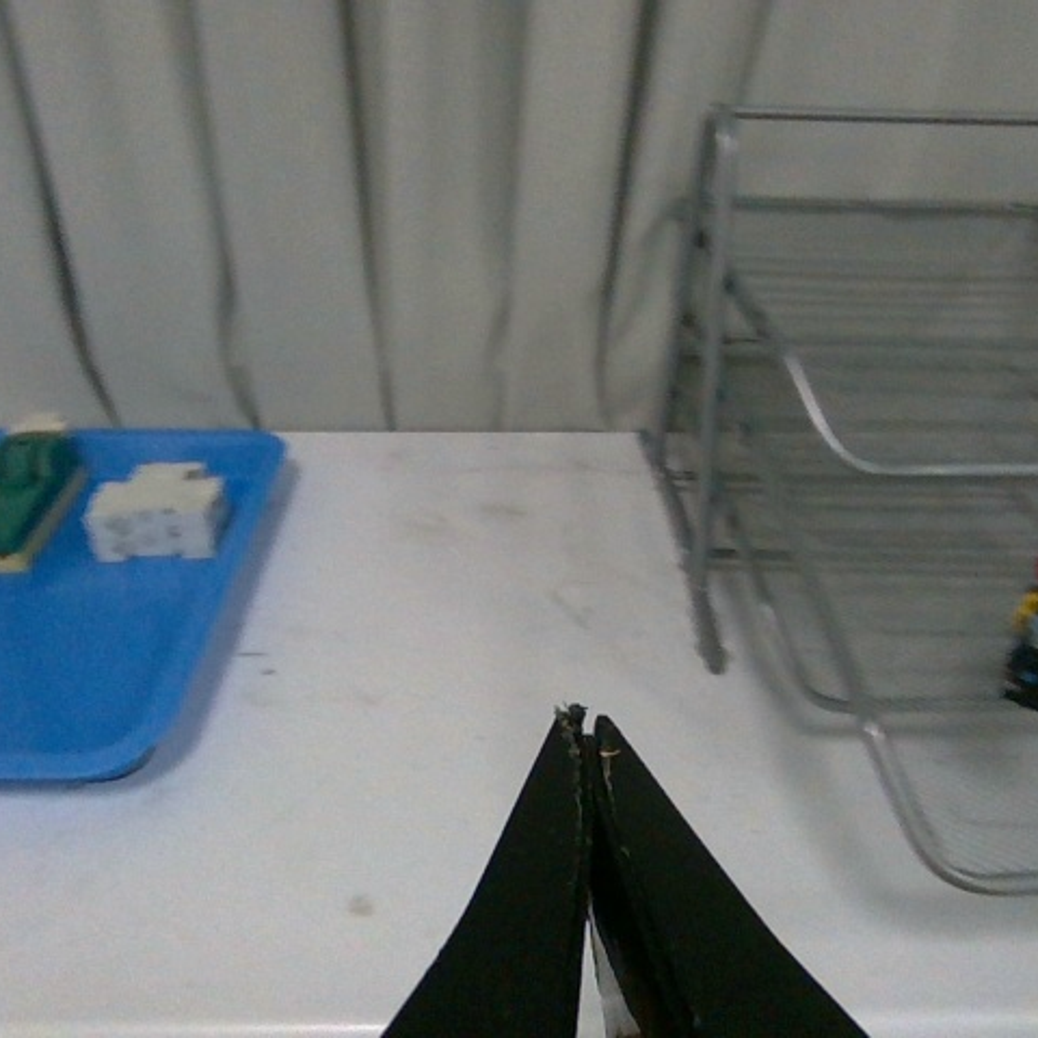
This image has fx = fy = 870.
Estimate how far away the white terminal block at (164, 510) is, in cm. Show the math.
Actual size: about 8.5 cm
Endpoints: (87, 513), (225, 509)
Size in pixels = sqrt((225 - 87)^2 + (513 - 509)^2) = 138 px
Distance = focal length * actual size / size in pixels = 870 * 8.5 / 138 = 53.6 cm
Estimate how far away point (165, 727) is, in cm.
40.1
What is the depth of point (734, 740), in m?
0.43
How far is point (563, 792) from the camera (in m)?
0.08
